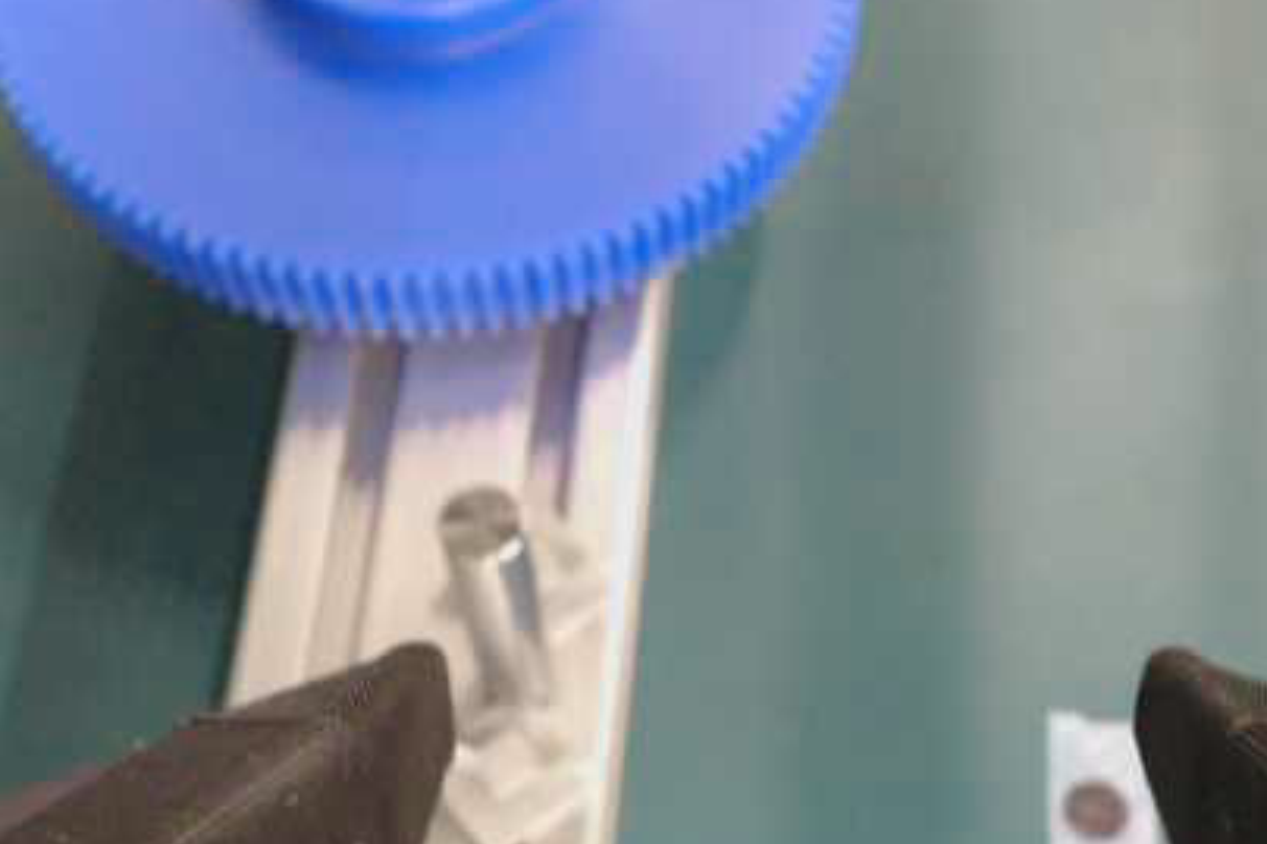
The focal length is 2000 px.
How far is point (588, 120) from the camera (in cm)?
33.9
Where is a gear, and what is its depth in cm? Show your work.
Pixel: (359, 105)
Edges: (10, 108), (829, 108)
Size in the image = 829 − 10 = 819 px
Physical size ≈ 13.9 cm
Depth = focal length × physical size / size in the image = 2000 × 13.9 / 819 = 33.9 cm
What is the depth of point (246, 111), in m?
0.335
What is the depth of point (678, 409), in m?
0.384
